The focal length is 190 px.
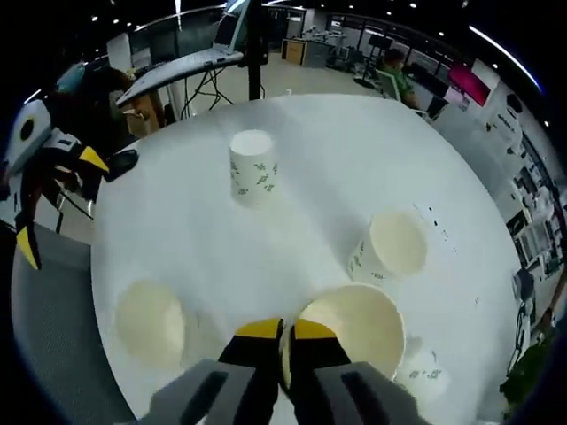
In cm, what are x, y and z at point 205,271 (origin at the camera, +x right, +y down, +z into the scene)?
(-9.5, 5.4, 20.5)

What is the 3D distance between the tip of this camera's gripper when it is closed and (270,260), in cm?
9.7

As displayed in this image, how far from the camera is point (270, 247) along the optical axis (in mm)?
228

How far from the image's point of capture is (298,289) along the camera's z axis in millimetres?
206

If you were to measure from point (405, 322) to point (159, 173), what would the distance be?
464mm

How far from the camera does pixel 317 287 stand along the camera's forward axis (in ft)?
0.69

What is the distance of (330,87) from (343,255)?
125.54 inches

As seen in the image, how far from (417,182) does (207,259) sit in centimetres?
42.9

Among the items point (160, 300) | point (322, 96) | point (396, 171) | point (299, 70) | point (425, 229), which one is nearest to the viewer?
point (160, 300)

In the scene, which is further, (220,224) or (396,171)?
(396,171)

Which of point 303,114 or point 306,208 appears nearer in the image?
point 306,208

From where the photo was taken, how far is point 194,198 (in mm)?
253

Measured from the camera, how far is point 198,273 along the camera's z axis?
0.664 ft

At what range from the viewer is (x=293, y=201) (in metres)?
0.27

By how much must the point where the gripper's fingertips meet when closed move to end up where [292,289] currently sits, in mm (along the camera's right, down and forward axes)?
(-2, 18, 77)

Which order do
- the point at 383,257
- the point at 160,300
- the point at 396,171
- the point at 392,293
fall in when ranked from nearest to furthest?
the point at 160,300, the point at 383,257, the point at 392,293, the point at 396,171

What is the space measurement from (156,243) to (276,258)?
0.17m

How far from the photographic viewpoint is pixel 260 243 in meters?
0.23

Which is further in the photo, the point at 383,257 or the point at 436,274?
the point at 436,274

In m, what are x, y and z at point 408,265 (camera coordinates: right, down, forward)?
(0.116, 0.036, 0.144)

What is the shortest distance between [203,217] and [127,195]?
7.25 inches

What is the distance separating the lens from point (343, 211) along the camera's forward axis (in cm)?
26.6

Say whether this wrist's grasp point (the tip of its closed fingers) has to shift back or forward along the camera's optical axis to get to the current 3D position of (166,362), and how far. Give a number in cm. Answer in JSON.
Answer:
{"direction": "back", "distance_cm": 4.7}

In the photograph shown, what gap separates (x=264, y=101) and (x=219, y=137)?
0.21 metres

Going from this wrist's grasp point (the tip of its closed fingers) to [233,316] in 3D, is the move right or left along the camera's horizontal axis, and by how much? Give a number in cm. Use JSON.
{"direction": "left", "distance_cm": 6.8}

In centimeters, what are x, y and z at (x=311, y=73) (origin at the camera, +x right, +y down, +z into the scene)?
(51.7, -298.2, 269.9)

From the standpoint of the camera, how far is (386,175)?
320mm
